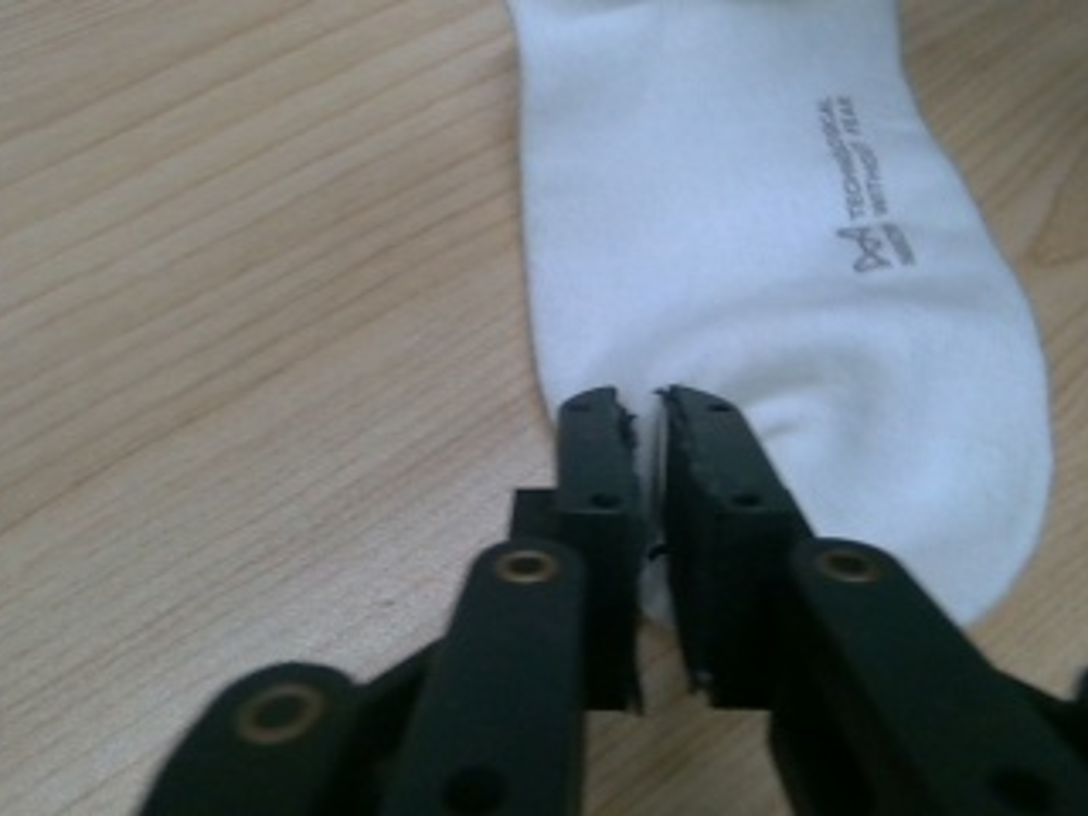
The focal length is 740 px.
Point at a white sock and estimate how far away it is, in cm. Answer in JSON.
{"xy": [766, 266], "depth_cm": 11.3}
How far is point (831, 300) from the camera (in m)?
0.10
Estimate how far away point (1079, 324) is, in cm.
13.0
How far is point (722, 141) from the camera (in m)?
0.12
